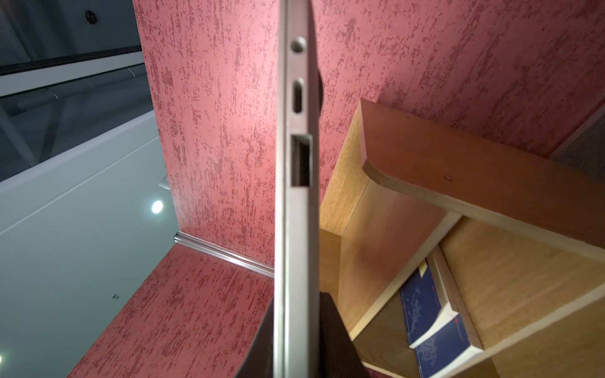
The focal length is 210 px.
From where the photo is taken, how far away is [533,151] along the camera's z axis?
1.473 feet

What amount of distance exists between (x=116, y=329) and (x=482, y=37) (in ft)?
3.93

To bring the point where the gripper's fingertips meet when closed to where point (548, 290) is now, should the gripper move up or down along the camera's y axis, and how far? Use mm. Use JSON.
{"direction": "down", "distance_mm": 54}

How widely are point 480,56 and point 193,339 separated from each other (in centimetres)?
104.4

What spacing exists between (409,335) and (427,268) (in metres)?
0.12

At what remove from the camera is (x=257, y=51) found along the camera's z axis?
44.6 centimetres

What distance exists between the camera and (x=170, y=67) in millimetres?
508

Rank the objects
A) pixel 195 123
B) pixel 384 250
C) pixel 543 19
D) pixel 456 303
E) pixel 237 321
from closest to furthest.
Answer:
pixel 384 250, pixel 456 303, pixel 543 19, pixel 195 123, pixel 237 321

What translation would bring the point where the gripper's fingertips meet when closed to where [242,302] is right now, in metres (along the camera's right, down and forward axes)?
(-0.225, 0.384, 0.749)

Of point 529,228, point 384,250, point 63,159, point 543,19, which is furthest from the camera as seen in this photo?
point 63,159

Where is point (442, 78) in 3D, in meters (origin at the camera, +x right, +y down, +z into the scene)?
(0.276, -0.192, 0.407)

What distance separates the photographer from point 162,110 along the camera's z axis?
584mm

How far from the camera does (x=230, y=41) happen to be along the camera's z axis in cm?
44.6

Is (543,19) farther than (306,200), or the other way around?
(543,19)

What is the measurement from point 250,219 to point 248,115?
36.8cm

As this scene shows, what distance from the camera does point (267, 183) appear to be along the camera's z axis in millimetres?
648

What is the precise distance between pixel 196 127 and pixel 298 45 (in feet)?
2.00

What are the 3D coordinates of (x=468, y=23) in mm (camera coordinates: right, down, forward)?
(285, -255, 355)

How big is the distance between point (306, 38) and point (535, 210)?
0.848ft

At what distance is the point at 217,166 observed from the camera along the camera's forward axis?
2.157ft

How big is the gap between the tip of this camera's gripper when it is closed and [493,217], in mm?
179

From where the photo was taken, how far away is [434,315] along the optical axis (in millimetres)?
329

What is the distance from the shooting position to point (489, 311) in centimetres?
27.9

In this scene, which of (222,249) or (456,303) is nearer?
(456,303)

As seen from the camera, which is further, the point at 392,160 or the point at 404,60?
the point at 404,60

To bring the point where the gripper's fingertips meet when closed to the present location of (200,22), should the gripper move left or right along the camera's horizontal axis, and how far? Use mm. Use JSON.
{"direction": "left", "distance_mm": 205}

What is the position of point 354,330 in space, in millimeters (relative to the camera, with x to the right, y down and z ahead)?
(81, 198, 309)
